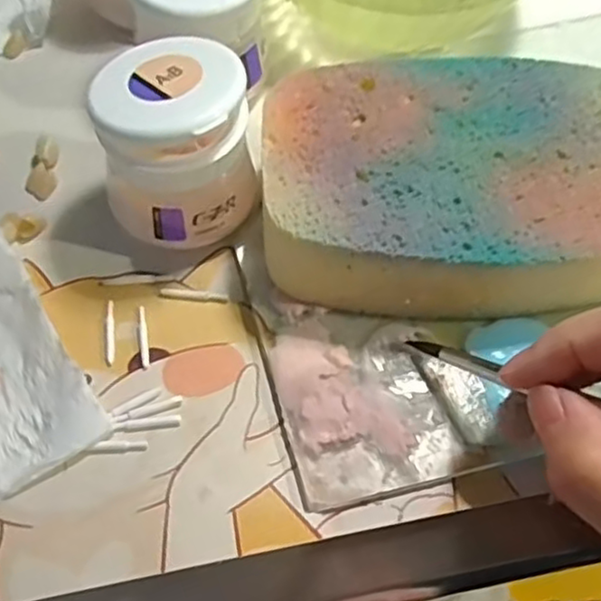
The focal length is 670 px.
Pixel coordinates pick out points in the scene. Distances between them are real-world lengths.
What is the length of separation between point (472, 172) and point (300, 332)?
0.076 m

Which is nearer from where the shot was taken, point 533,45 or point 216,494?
point 216,494

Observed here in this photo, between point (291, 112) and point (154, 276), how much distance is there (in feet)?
0.243

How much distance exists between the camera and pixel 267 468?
0.214m

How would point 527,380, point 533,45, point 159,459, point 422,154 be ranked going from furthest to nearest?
point 533,45
point 422,154
point 159,459
point 527,380

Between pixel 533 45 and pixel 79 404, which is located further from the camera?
pixel 533 45

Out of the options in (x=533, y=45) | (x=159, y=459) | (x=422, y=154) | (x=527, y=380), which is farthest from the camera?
(x=533, y=45)

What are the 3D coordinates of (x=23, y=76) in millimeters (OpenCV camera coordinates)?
(-121, -93, 307)

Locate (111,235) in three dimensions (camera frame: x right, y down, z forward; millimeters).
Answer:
(-72, -23, 260)

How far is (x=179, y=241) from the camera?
247 millimetres

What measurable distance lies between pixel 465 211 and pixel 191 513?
5.11 inches

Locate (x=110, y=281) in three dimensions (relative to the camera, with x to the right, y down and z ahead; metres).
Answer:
(-0.071, -0.005, 0.250)

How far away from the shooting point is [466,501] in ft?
0.694

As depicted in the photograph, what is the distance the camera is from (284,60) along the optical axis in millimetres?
317

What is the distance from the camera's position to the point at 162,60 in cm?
23.2

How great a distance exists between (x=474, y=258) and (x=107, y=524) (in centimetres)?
14.1

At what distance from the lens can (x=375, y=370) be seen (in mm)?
231

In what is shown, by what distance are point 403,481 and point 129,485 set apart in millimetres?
88

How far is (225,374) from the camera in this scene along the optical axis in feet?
0.762

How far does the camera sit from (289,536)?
7.95 inches

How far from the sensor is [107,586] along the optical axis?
0.191 metres

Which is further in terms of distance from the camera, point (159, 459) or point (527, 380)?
point (159, 459)

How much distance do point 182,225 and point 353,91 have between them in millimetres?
75
